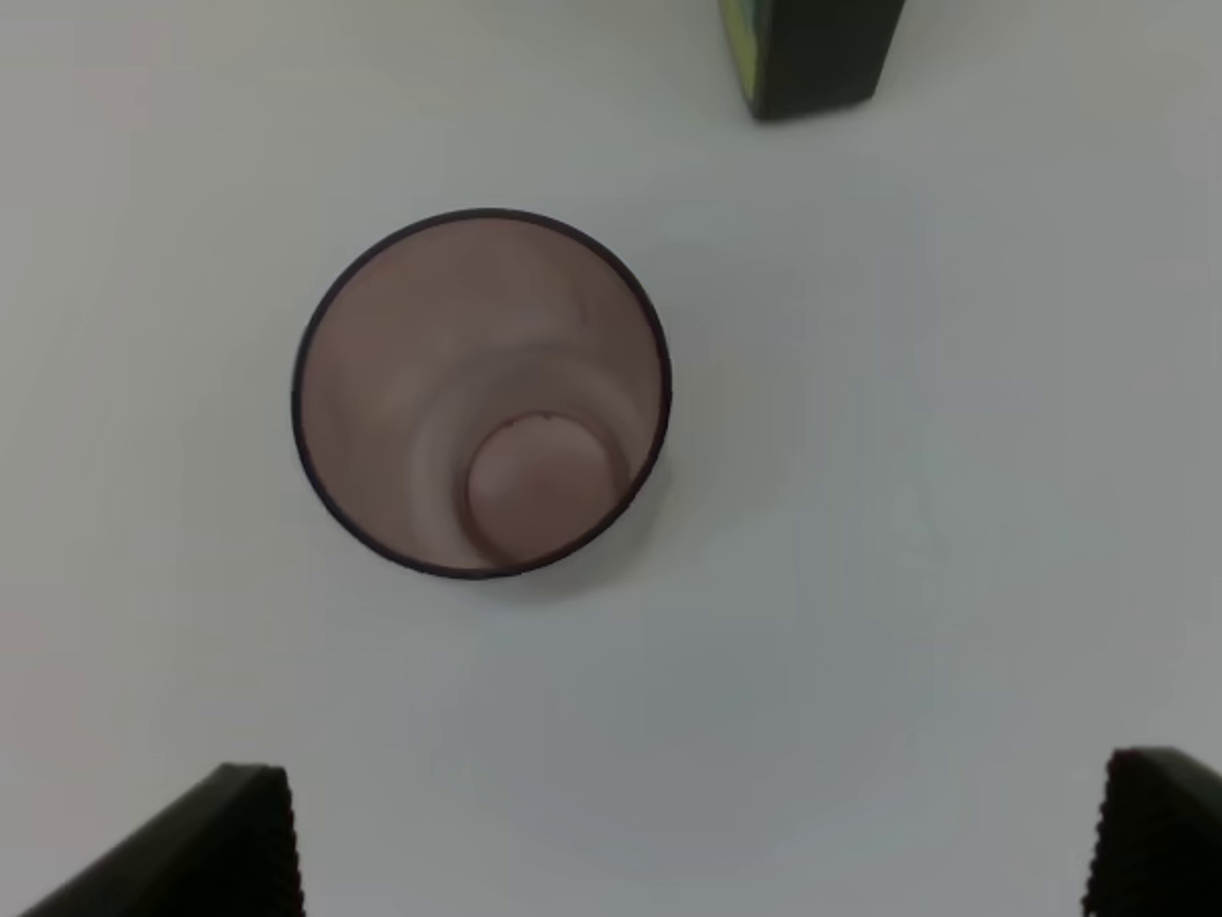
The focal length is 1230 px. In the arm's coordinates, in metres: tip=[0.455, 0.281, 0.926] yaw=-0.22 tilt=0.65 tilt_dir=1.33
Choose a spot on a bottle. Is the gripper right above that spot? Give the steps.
Bottle: pixel (807, 56)
Spot straight below the gripper: (667, 798)
Gap right in the picture ≈ 0.035 m
Gap up in the picture ≈ 0.173 m
Picture right, in the arm's axes = (cos(yaw), sin(yaw)) = (cos(-0.22), sin(-0.22)) = (0.976, -0.218)
Picture up, in the arm's axes = (-sin(yaw), cos(yaw)) = (0.218, 0.976)
Move = gap right × picture right + gap up × picture up = 0.035 × (0.976, -0.218) + 0.173 × (0.218, 0.976) = (0.072, 0.161) m
Goal = tip + move = (0.455, 0.281) + (0.072, 0.161) = (0.527, 0.442) m
Distance to move = √(0.072² + 0.161²) = 0.176 m
Lined up (within 0.02 m)? 0.176 ≥ 0.02, so no
